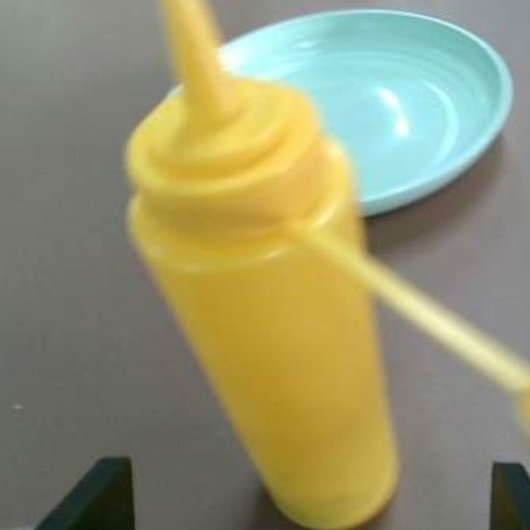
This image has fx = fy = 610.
gripper-frame offset to the mint green plate at (412, 92)?
a: right: 4.6 centimeters / down: 13.3 centimeters / forward: 23.0 centimeters
b: left: 4.6 centimeters / down: 13.3 centimeters / forward: 23.0 centimeters
c: right: 4.6 centimeters / up: 13.3 centimeters / forward: 23.0 centimeters
d: left: 4.6 centimeters / up: 13.3 centimeters / forward: 23.0 centimeters
c
gripper-frame offset to the glossy yellow squeeze bottle at (233, 163)?
a: left: 1.1 centimeters / up: 8.1 centimeters / back: 5.0 centimeters
b: left: 1.1 centimeters / down: 8.1 centimeters / back: 5.0 centimeters
a
